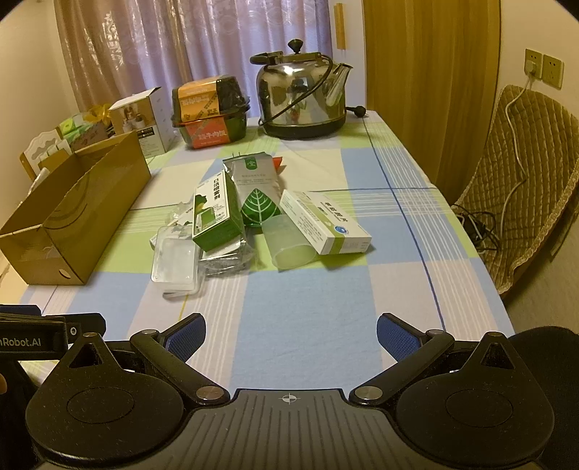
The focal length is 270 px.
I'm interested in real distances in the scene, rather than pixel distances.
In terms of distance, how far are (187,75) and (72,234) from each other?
4.651ft

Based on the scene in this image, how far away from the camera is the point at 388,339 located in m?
0.12

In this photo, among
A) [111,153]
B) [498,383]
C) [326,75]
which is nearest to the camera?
[498,383]

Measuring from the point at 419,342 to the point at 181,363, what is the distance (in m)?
0.08

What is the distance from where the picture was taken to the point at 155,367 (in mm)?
66

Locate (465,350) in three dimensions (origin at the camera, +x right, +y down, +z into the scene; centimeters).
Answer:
(6.0, 3.4, 7.3)

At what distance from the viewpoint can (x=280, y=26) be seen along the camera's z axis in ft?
3.67

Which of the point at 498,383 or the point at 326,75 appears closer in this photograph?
the point at 498,383

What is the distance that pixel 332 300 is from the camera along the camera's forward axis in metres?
0.29

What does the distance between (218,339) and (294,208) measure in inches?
7.31

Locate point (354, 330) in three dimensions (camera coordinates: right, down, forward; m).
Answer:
(0.066, 0.080, 0.260)

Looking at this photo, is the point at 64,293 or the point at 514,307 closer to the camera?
the point at 64,293

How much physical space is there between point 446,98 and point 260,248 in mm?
806

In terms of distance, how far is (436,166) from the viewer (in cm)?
85.7

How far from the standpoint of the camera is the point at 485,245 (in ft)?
2.30

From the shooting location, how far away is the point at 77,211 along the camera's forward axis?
32.7 centimetres

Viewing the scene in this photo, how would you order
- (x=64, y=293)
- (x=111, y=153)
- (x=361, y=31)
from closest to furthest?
(x=64, y=293) → (x=111, y=153) → (x=361, y=31)

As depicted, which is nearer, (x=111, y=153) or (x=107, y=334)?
(x=107, y=334)

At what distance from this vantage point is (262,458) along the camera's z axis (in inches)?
1.51

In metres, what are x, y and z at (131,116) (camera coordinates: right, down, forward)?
(-0.415, -0.358, 0.565)

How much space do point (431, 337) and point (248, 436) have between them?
0.07 metres

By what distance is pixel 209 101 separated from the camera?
542mm

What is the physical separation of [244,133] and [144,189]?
297mm
